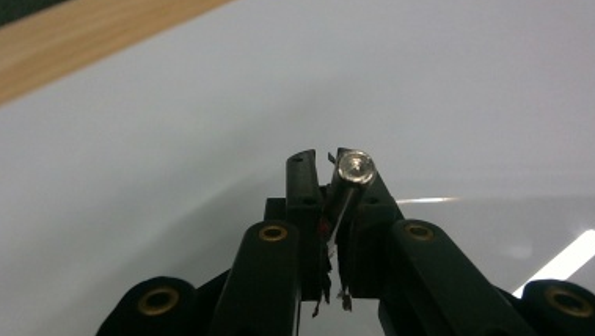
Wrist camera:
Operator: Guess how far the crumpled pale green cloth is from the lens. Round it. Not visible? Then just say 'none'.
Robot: none
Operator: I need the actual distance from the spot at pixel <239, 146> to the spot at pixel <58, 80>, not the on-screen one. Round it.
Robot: 4 inches
